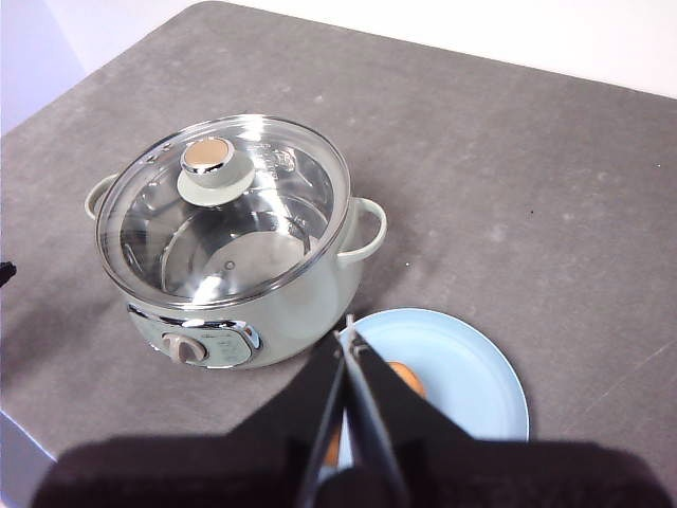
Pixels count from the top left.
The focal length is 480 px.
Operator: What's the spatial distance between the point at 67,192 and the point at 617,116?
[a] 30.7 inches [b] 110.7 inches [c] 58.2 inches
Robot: [a] 30.7 inches
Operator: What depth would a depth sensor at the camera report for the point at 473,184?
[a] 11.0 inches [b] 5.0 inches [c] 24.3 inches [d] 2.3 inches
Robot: [c] 24.3 inches
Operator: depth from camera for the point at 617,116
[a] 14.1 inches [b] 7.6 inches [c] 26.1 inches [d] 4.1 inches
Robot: [c] 26.1 inches
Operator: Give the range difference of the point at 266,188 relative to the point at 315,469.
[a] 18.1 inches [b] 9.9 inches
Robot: [a] 18.1 inches
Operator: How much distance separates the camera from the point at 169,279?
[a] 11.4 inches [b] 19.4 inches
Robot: [b] 19.4 inches
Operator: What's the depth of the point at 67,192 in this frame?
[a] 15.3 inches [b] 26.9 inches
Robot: [b] 26.9 inches
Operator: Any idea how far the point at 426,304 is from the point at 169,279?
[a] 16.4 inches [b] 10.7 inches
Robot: [b] 10.7 inches
